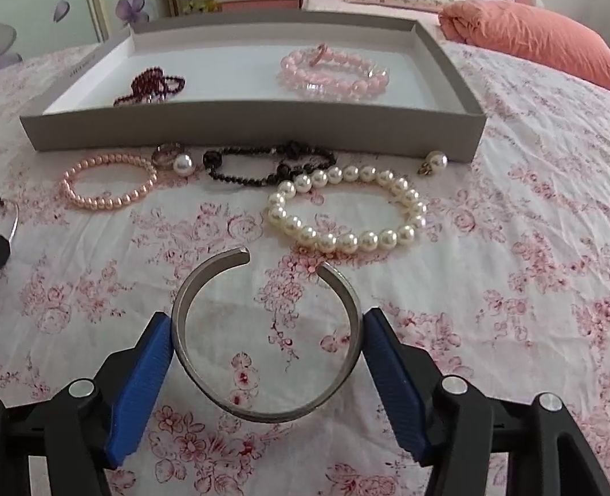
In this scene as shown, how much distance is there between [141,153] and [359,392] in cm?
19.2

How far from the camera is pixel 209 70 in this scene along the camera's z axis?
0.280 metres

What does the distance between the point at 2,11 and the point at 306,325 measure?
1.358 m

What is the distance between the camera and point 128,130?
0.198 meters

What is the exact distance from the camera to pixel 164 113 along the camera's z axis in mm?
188

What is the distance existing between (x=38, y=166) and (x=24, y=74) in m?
0.315

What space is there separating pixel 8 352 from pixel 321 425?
147 mm

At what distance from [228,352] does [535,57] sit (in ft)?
4.080

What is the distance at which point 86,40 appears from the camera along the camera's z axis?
1140mm

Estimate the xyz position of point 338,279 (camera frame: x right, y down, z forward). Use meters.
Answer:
(0.013, 0.012, 0.133)

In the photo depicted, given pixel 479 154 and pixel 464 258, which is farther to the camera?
pixel 479 154

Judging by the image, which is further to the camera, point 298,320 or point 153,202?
point 153,202

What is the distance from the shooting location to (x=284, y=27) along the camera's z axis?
319mm

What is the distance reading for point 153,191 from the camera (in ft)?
0.612

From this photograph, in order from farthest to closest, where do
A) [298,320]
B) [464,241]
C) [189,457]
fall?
[464,241]
[298,320]
[189,457]

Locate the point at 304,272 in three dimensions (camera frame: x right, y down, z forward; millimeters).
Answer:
(0, 11, 155)

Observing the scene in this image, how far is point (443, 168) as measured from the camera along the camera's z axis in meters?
0.194

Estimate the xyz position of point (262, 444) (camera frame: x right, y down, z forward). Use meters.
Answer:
(-0.013, 0.069, 0.110)

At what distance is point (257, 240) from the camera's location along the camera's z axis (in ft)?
0.543

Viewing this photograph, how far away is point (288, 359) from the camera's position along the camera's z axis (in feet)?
0.429

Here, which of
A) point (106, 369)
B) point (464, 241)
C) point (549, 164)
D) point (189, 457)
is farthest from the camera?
point (549, 164)

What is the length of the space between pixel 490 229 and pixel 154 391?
0.566ft

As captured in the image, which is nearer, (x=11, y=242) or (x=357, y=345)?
(x=357, y=345)
